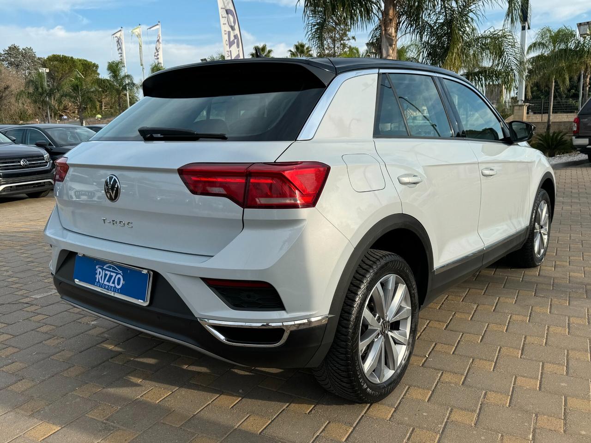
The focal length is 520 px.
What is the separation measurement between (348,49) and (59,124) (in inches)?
1376

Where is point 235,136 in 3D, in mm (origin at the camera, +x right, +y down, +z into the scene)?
(-258, -367, 2227)

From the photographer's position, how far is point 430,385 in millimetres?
2707

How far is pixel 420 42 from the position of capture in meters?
12.2

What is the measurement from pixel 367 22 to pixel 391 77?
31.8 ft

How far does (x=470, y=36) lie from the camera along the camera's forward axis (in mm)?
12305

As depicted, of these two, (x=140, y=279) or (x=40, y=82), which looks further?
(x=40, y=82)

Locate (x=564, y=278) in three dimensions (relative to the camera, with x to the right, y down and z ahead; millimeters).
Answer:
(2312, 494, 4438)

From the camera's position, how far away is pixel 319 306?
2.11 m

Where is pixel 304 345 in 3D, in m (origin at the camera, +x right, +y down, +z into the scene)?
(0.04, 0.51, 2.11)

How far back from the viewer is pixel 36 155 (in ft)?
33.0

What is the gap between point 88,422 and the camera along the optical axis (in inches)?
96.0

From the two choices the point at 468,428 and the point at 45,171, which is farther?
the point at 45,171

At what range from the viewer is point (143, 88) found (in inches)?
118

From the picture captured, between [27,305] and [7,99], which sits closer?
[27,305]

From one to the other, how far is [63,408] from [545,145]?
18.8 m

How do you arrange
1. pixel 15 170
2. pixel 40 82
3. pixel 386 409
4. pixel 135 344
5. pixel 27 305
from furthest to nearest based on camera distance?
pixel 40 82 > pixel 15 170 > pixel 27 305 > pixel 135 344 > pixel 386 409

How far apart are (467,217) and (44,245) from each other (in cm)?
506

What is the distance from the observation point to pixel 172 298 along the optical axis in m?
2.20

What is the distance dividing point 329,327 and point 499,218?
2.06 meters

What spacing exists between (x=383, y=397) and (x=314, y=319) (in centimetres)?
75

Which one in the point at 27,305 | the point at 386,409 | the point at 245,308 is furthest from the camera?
the point at 27,305

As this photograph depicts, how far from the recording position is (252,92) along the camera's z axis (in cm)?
244
